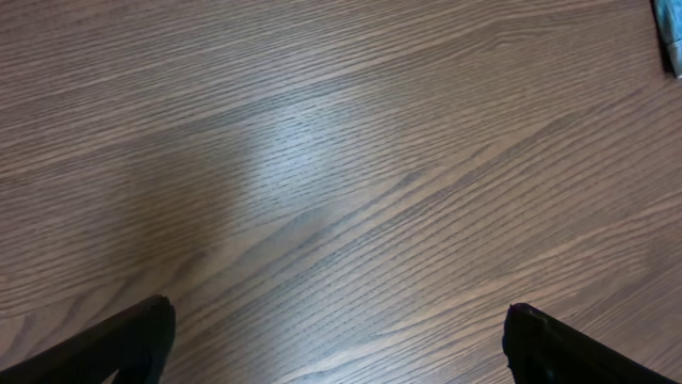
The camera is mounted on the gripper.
In terms of distance to the camera, between pixel (205,59) and pixel (651,84) the larger belongs to pixel (651,84).
In terms of distance to the camera, between pixel (639,27) and pixel (104,92) the larger belongs to pixel (639,27).
Along the camera's viewing axis, pixel (132,286) is 24.7 cm out.
